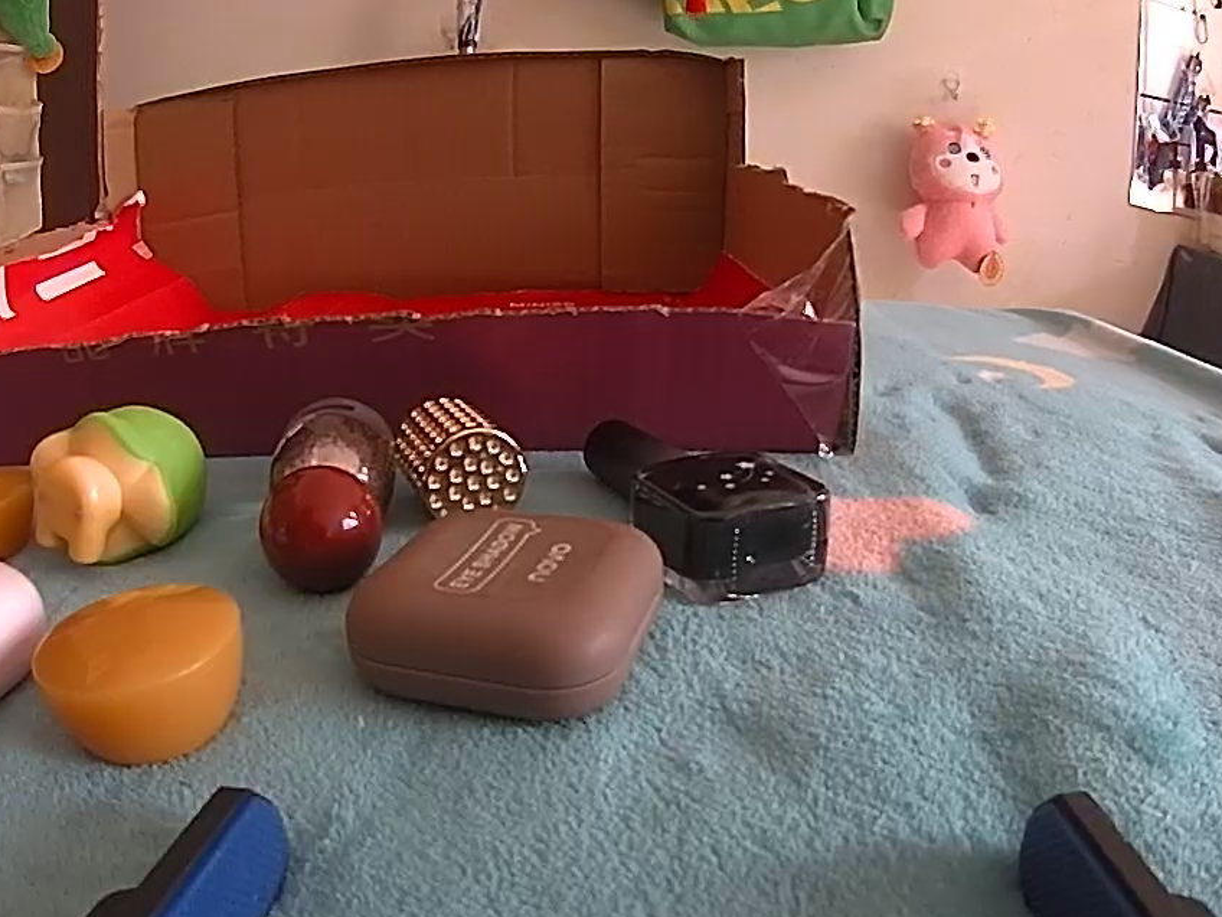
After rotating the image 180 degrees, is the pink plush toy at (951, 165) on the right or left of the gold studded cylinder at (463, 464)?
[A] right
[B] left
B
To crop this photo so the pink plush toy is cut out but the gold studded cylinder at (463, 464) stays in, which side should be trimmed: left or right?
[A] right
[B] left
A
If you index the photo as a matrix with rows counted from the top, does the pink plush toy sit in a later row than the gold studded cylinder at (463, 464)?
[A] yes
[B] no
B
